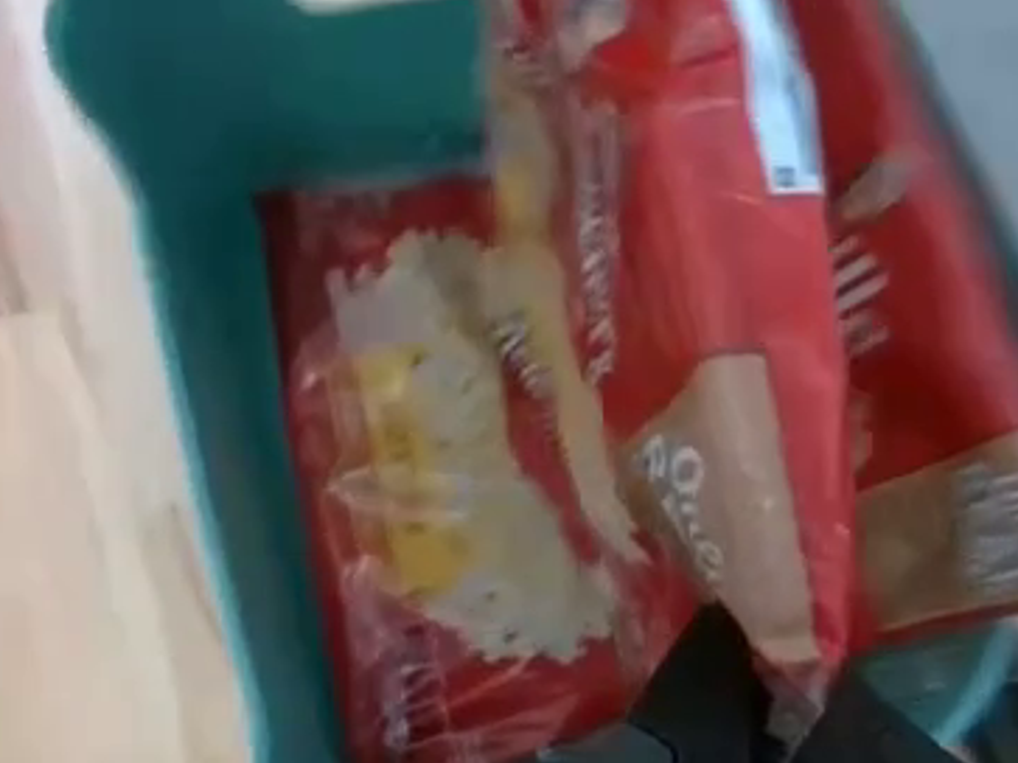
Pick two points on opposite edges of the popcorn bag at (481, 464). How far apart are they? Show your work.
Real size ≈ 14.7 cm
Opposite edges: (430, 180), (534, 751)
Size in pixels = sqrt((534 - 430)^2 + (751 - 180)^2) = 580 px
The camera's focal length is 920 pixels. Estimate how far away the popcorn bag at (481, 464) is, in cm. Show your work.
Distance from the camera = focal length * real size / size in pixels = 920 * 14.7 / 580 = 23.3 cm
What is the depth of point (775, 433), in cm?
9.0
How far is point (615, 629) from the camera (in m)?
0.212
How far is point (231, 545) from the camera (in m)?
0.180
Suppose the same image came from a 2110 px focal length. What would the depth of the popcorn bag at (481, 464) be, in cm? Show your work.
Distance from the camera = focal length * real size / size in pixels = 2110 * 14.7 / 580 = 53.5 cm
